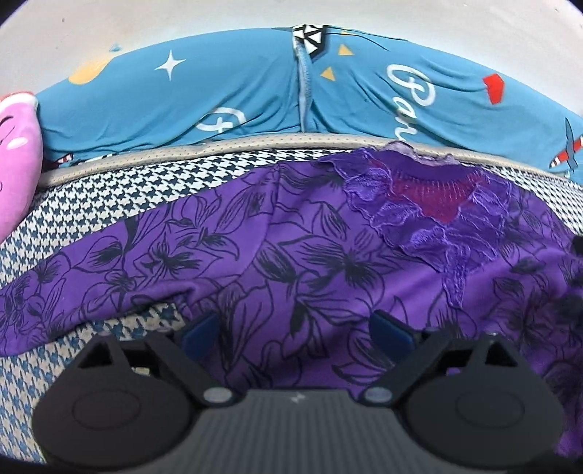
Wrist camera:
### Work out whether the blue printed cover at 237,94 or point 232,295 is the more distant one.
blue printed cover at 237,94

### Work out whether point 328,128 or point 203,257 is the more distant one.
point 328,128

### Work out whether point 314,127 or point 277,365 is the more distant one.
point 314,127

### Work out whether point 469,194 or point 337,275 is the more distant one.
point 469,194

